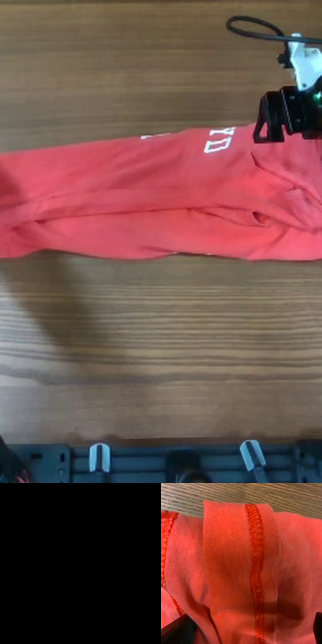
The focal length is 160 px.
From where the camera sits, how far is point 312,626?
12.7 centimetres

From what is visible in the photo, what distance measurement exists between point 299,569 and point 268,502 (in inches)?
2.17

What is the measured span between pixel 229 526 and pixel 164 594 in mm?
49

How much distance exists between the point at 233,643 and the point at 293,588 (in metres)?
0.059

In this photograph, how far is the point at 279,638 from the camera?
12.2 cm

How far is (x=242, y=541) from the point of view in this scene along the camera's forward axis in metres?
0.077

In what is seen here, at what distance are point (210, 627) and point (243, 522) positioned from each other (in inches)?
2.62

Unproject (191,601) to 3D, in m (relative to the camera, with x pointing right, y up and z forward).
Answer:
(-0.027, -0.021, 0.089)

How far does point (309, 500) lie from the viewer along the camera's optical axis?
4.61 inches

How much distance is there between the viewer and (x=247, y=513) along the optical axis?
0.260 feet

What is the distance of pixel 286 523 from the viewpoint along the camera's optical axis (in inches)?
4.35

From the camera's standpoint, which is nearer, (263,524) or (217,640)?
(263,524)

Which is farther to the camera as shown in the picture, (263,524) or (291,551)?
(291,551)

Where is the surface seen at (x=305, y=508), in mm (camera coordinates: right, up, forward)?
(50, 43, 117)

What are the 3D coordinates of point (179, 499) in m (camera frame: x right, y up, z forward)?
(-0.038, 0.040, 0.101)

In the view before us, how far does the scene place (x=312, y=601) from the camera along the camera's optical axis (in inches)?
4.89

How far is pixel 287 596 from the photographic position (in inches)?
4.70

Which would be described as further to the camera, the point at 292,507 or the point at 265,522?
the point at 292,507

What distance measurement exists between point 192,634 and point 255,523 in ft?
0.239

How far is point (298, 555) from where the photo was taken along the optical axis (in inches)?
4.44

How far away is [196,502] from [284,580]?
81 millimetres
